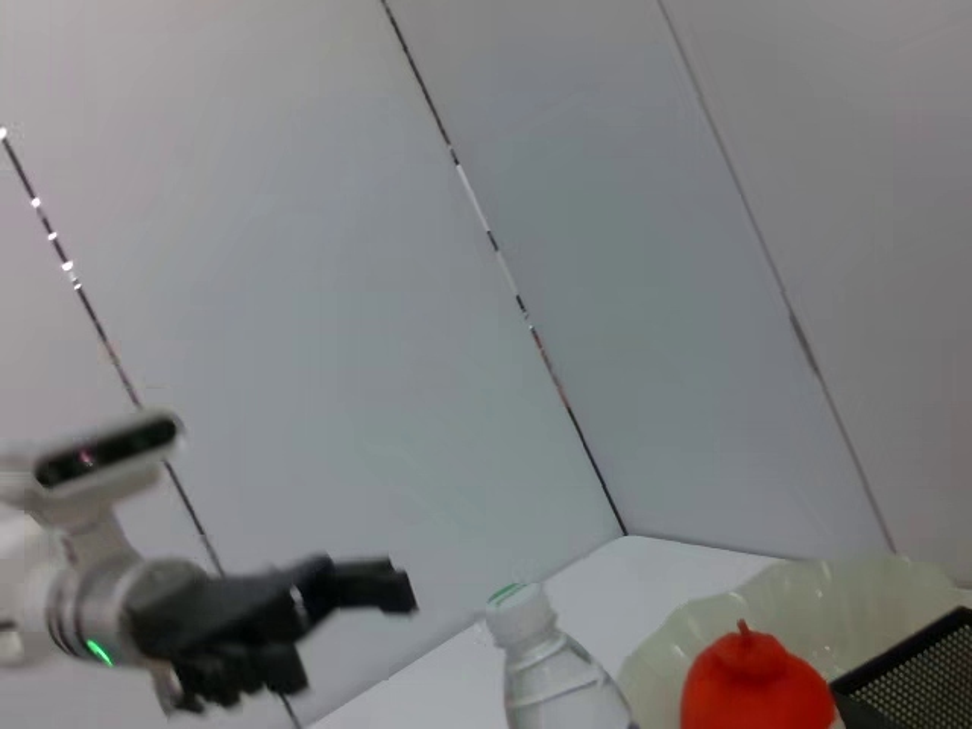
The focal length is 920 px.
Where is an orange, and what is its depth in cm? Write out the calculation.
Pixel: (751, 685)
Opposite edges: (687, 674), (819, 674)
Size in pixels = 819 - 687 = 132 px
Real size ≈ 7.3 cm
Depth = focal length * real size / size in pixels = 920 * 7.3 / 132 = 50.9 cm
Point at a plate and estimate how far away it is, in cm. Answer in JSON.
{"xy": [852, 594], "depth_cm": 60.0}
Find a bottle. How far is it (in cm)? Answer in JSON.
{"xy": [539, 662], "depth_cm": 43.2}
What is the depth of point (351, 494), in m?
0.942
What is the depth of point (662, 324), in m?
0.804
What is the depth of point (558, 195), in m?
0.864
